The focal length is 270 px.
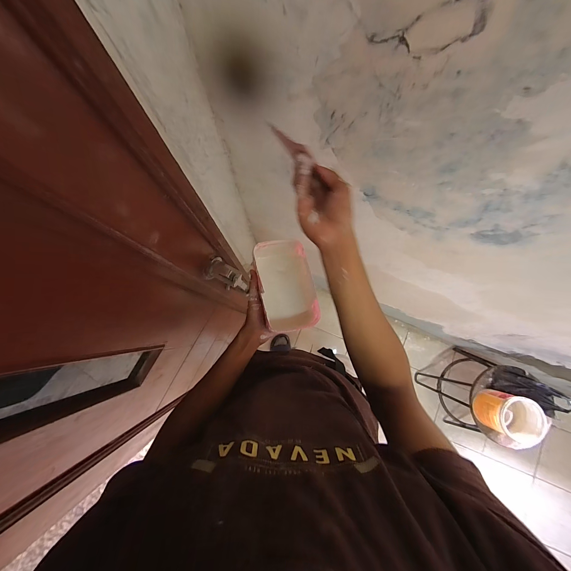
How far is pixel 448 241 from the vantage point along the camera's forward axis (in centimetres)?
59.9

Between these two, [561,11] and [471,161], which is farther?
[471,161]

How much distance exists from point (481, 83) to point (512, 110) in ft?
0.166

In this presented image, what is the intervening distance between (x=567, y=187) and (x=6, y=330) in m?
0.731

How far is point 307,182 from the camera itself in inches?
15.02

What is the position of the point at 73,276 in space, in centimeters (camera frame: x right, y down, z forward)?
(-27.4, -1.1, 34.4)

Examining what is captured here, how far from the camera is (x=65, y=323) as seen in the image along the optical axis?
36.2 cm

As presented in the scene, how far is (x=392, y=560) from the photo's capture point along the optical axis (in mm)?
177

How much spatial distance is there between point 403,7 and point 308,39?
0.112 meters

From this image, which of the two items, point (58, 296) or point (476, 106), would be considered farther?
point (58, 296)

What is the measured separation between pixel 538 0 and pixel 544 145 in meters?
0.162

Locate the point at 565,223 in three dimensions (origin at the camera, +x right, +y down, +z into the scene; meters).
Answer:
(0.439, -0.097, 0.417)

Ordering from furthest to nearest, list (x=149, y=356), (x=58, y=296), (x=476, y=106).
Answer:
(x=149, y=356), (x=58, y=296), (x=476, y=106)

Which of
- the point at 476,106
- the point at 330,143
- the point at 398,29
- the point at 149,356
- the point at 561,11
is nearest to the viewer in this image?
the point at 561,11

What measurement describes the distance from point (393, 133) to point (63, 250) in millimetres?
466

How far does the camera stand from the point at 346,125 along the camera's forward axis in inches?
16.19

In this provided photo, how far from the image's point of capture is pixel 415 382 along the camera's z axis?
154.8 cm

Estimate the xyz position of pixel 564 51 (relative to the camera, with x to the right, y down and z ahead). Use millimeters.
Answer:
(252, -211, 240)

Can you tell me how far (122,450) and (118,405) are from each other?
0.598 feet

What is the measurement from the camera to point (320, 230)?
1.251ft

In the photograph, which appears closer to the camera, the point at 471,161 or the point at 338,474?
the point at 338,474

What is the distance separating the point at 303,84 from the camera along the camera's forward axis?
0.376 metres

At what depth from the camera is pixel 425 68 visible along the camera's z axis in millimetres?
296
